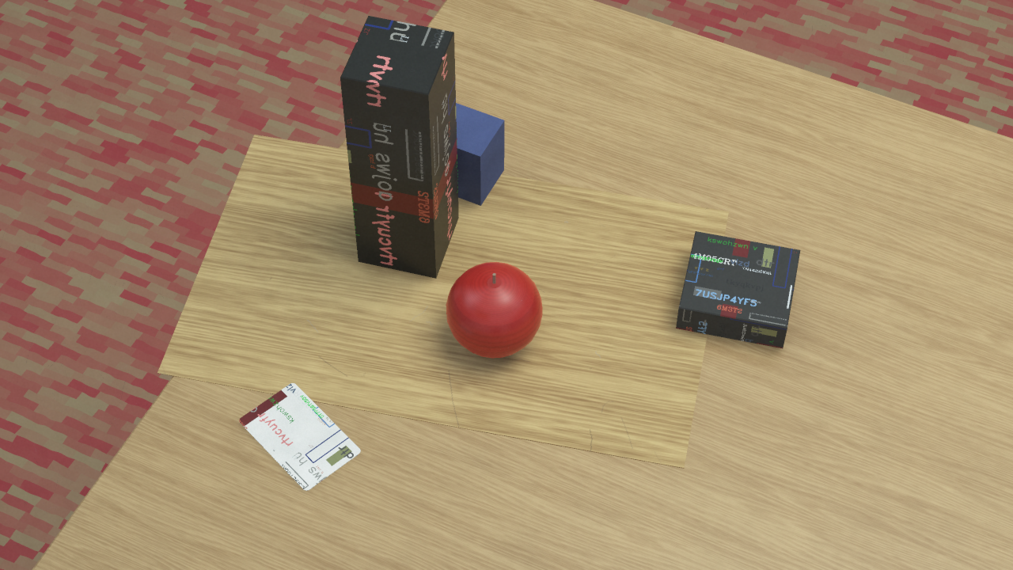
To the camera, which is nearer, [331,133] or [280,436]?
[280,436]

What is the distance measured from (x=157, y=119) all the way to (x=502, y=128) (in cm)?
142.4

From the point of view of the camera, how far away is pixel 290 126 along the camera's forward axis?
2763mm

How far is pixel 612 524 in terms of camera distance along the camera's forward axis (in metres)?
1.30

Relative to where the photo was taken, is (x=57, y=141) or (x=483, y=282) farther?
(x=57, y=141)

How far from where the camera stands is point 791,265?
1.41 meters

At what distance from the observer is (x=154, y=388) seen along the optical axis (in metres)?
2.46

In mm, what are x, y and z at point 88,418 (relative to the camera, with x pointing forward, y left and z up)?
(2423, 579, -185)

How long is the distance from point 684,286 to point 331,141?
1.43m

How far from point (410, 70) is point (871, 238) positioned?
1.431 ft

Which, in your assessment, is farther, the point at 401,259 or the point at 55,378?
the point at 55,378

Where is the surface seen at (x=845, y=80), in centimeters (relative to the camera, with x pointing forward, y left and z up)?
(283.2, -54.8, 33.1)

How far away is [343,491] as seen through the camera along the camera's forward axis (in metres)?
1.31

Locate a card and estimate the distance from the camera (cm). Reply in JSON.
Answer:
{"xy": [299, 436], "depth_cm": 134.1}

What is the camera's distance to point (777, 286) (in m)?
1.40

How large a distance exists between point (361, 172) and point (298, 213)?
0.464ft

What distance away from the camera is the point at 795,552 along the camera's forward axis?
1.28m

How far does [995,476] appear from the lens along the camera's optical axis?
1.32 meters
